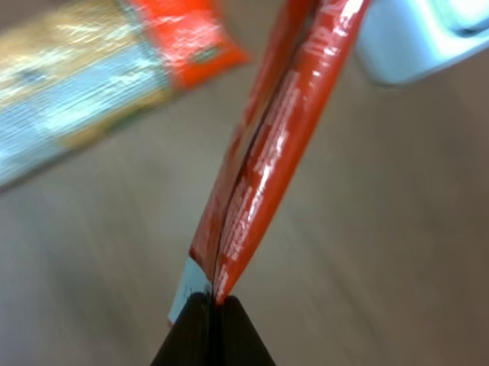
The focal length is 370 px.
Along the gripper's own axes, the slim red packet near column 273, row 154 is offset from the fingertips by 0.012 m right, 0.042 m up and 0.005 m forward.
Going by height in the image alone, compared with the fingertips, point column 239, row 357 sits lower.
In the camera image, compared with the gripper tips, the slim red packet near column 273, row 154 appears higher.
